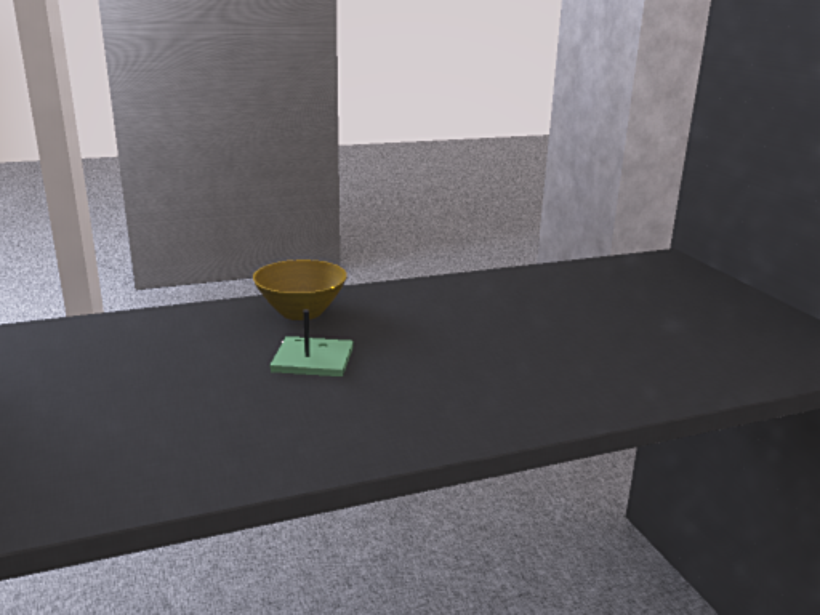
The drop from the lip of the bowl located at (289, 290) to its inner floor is 2.3 inches.
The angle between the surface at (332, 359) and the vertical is 90 deg.
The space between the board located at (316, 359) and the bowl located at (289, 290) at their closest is 2.3 inches.
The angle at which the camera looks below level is 23 deg.
